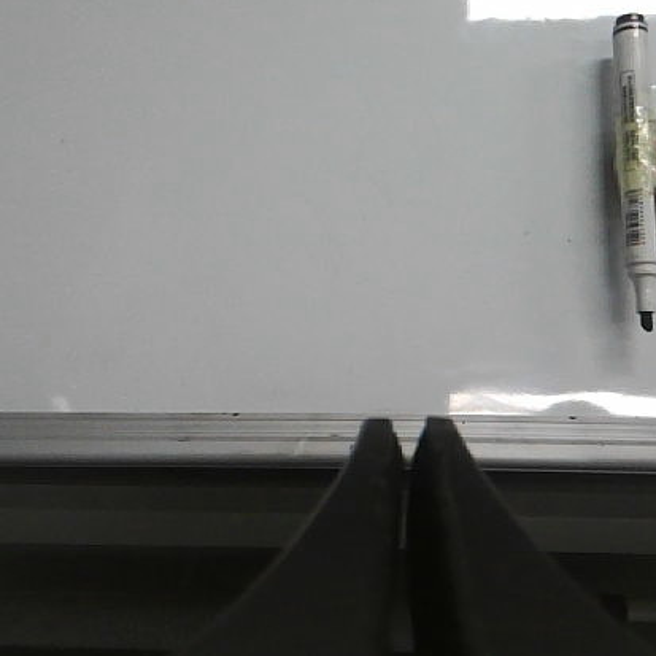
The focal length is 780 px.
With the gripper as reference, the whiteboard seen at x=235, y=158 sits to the left.
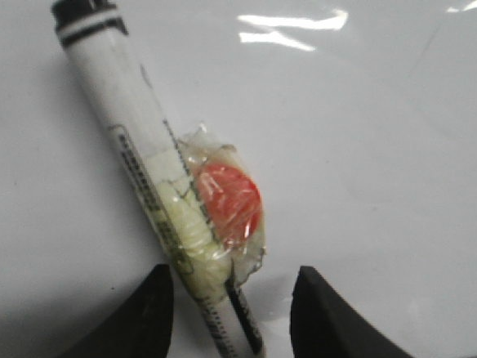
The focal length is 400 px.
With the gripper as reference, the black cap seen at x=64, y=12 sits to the left.
